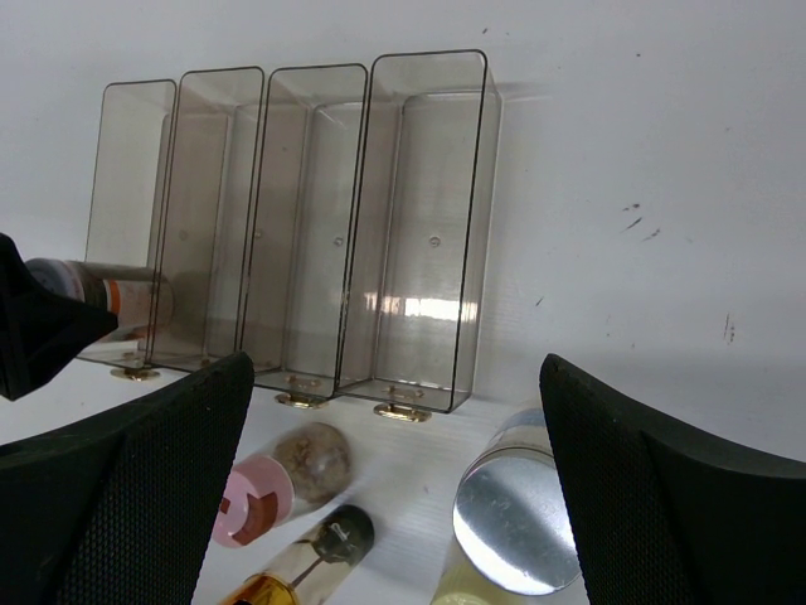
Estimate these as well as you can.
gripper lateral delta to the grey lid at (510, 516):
right 2 inches
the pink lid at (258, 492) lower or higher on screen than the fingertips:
lower
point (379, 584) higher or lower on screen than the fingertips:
lower
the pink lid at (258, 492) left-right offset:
left 3 inches
